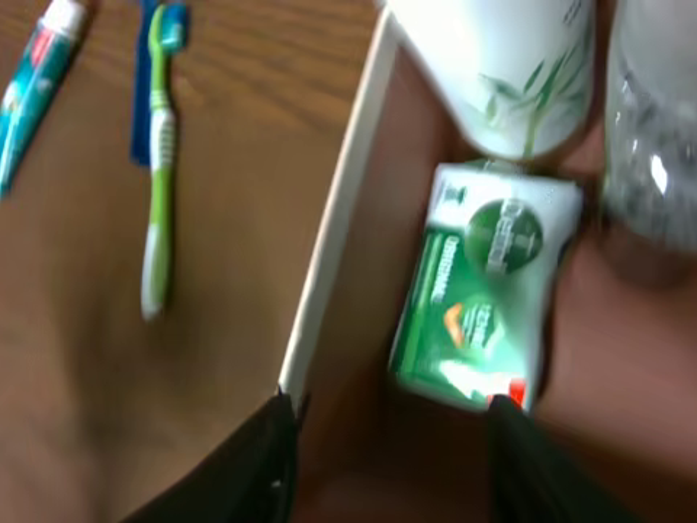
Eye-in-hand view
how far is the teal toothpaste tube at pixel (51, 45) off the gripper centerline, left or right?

Something like 22.1 centimetres to the left.

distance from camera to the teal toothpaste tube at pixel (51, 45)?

The depth is 30.2 centimetres.

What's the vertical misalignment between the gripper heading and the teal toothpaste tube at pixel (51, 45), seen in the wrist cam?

A correction of 7.2 centimetres up.

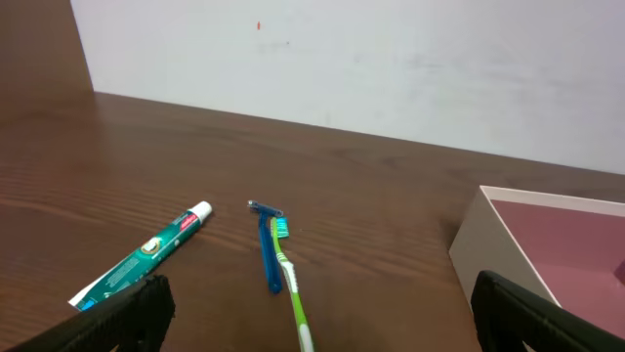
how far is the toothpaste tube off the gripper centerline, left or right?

Something like 15.7 centimetres to the left.

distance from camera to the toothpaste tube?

The depth is 28.3 centimetres.

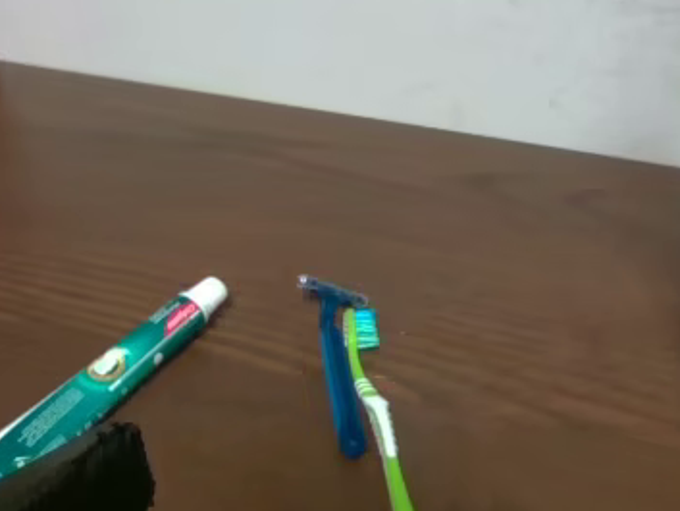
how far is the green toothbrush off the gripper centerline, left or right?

Something like 4.0 centimetres to the left.

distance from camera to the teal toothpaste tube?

The depth is 28.3 centimetres.

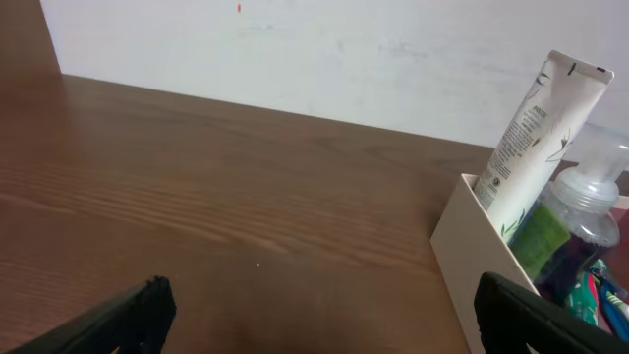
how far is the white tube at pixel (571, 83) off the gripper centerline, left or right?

Something like 17.8 centimetres to the right.

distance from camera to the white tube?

The depth is 22.0 centimetres.

